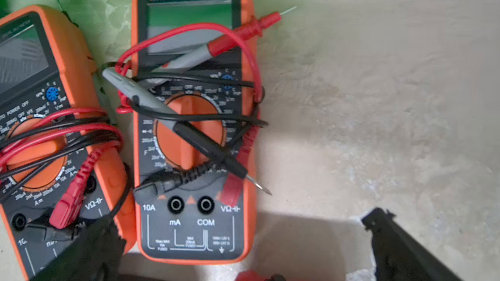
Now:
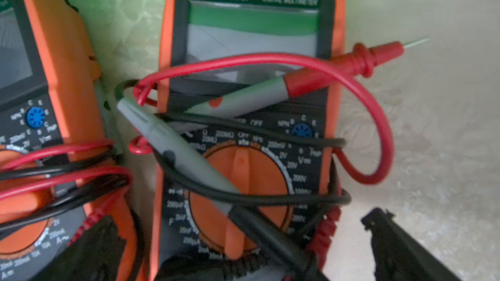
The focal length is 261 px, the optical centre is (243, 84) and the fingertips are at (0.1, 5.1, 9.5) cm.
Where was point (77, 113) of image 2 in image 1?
[79, 89]
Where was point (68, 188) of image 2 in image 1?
[76, 137]
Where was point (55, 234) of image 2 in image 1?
[69, 170]
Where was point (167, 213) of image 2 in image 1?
[142, 147]
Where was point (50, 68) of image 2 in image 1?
[60, 60]
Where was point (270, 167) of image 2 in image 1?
[207, 106]
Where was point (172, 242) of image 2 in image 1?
[147, 167]
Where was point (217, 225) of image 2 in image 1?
[175, 149]
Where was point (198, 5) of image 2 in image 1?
[153, 6]
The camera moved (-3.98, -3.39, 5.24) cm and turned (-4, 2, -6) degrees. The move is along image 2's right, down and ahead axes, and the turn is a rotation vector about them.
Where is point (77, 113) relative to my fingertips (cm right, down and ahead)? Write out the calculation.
Match in image 1: (79, 89)
Lens distortion: small
Corrected for the turn = (79, 89) rotated by (4, -2, 6) degrees = (67, 53)
Shift in y = 53 - 113 = -60 px
Pixels from centre = 53 - 84 = -31 px
Depth = (focal length × move down - pixels from centre × move ahead) / shift = (261 × (-3.39) - (-31) × 5.24) / (-60) = (-884.79 - (-162.44)) / (-60) = -722.35 / (-60) = 12.0 cm
Right of the camera = (x - centre x) × depth / focal length = (77 - 243) × 12.0 / 261 = -7.6 cm
Down from the camera = (y - centre y) × depth / focal length = (113 - 84) × 12.0 / 261 = 1.3 cm
From the fingertips = (right, down, depth) - fingertips = (-7.6, 1.3, 12.0) - (0.1, 5.1, 9.5) = (-7.7, -3.8, 2.5) cm
If I closed now, would that point be between the fingertips? no
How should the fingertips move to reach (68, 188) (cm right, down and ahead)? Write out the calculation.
Match in image 1: (76, 137)
Lens distortion: small
Corrected for the turn = (76, 137) rotated by (4, -2, 6) degrees = (61, 101)
Shift in y = 101 - 188 = -87 px
Pixels from centre = 101 - 84 = 17 px
Depth = (focal length × move down - pixels from centre × move ahead) / shift = (261 × (-3.39) - 17 × 5.24) / (-87) = (-884.79 - 89.08) / (-87) = -973.87 / (-87) = 11.2 cm
Right of the camera ≈ -7.5 cm
Down from the camera ≈ 4.2 cm
From the fingertips = (right, down, depth) - fingertips = (-7.5, 4.2, 11.2) - (0.1, 5.1, 9.5) = (-7.6, -0.9, 1.7) cm
If I closed now, would that point be between the fingertips? no
